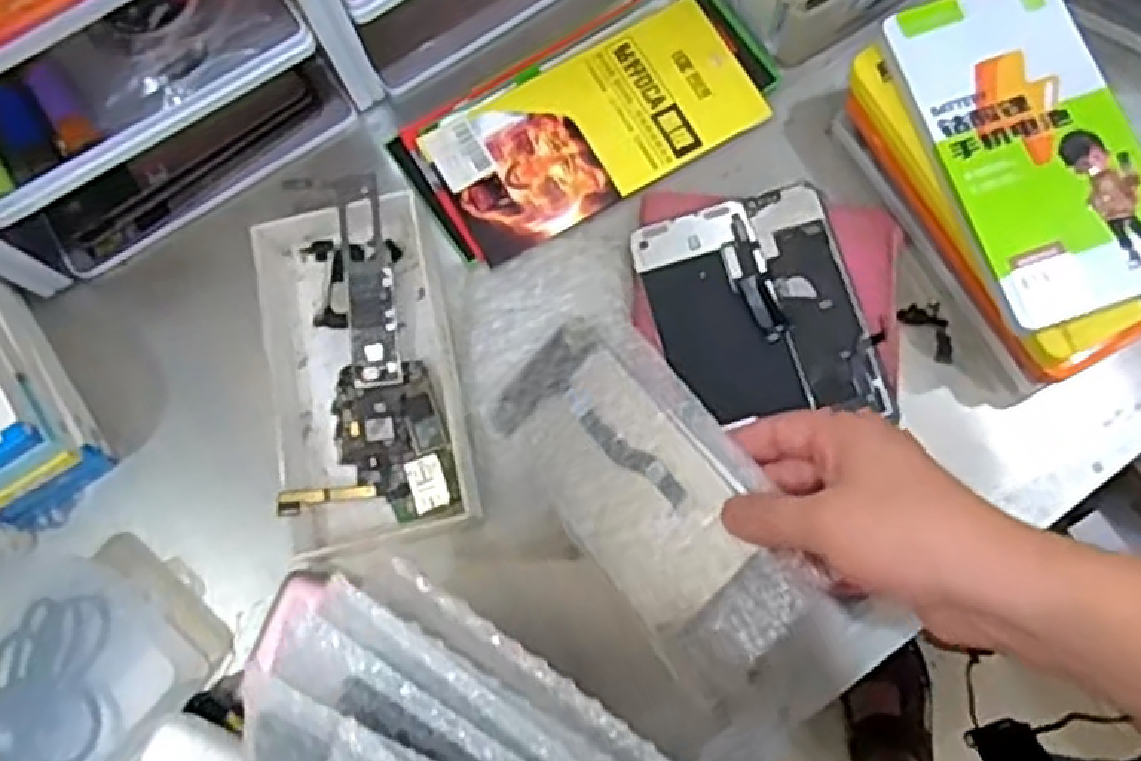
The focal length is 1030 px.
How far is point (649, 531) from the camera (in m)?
0.470
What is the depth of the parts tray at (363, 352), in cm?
55.3
